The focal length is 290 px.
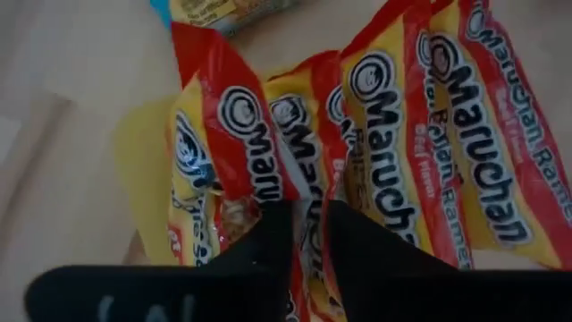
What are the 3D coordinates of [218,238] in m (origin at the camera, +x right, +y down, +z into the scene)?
(-0.024, 0.025, 0.099)

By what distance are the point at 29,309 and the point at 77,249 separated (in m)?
0.194

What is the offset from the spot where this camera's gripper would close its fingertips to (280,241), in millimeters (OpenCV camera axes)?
(-12, 0, -39)

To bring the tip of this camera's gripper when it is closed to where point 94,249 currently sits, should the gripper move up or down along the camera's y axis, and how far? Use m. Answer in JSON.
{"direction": "down", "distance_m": 0.038}

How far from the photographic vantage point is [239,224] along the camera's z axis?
9.7 centimetres

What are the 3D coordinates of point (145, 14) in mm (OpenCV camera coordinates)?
(-98, -103, 197)

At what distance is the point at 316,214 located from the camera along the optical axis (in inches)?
4.00

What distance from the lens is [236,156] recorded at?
0.301 feet

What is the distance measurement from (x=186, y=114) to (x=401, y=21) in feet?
0.296

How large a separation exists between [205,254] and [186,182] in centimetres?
2.7

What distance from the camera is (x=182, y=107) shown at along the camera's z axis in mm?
92

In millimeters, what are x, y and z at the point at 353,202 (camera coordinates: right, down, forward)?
(26, 15, 116)

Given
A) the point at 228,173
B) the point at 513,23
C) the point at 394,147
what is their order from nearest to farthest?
1. the point at 228,173
2. the point at 394,147
3. the point at 513,23

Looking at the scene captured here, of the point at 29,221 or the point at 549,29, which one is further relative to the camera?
the point at 549,29

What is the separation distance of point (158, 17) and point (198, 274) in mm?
215

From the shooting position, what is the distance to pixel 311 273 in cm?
10.5

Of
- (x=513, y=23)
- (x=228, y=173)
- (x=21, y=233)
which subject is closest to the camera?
(x=228, y=173)

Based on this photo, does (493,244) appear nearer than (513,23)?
Yes

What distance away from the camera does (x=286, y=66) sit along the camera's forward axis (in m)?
0.213

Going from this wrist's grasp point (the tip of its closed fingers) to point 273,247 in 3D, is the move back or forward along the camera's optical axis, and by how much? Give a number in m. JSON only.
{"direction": "back", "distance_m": 0.042}

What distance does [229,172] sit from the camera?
9.2cm

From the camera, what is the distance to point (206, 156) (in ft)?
0.303

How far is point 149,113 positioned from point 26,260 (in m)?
0.123

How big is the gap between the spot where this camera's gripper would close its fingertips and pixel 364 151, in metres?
0.032

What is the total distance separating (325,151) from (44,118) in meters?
0.193

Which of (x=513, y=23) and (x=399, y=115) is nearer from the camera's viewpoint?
(x=399, y=115)

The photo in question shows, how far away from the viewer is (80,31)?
0.625 ft
